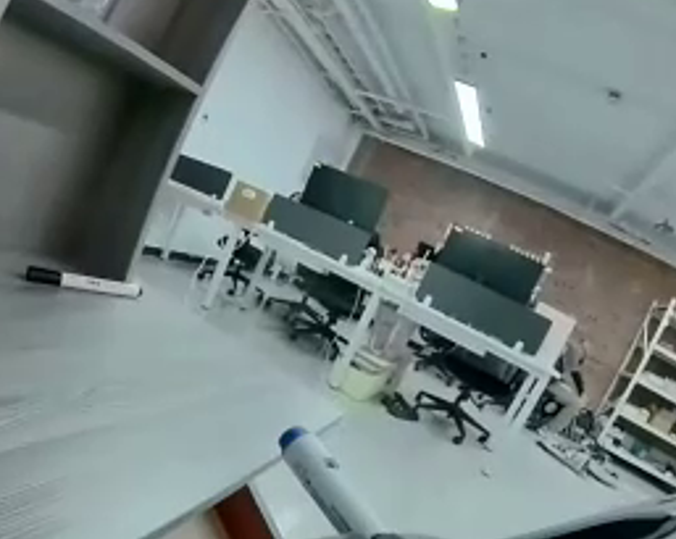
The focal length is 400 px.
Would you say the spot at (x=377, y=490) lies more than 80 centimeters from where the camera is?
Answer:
yes
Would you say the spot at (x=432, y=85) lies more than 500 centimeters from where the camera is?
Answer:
no
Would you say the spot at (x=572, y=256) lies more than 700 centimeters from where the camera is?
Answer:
no
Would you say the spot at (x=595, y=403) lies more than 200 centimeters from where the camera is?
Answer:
yes
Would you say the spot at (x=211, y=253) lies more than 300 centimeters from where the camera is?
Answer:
yes
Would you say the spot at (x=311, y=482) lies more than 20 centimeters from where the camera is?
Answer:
no
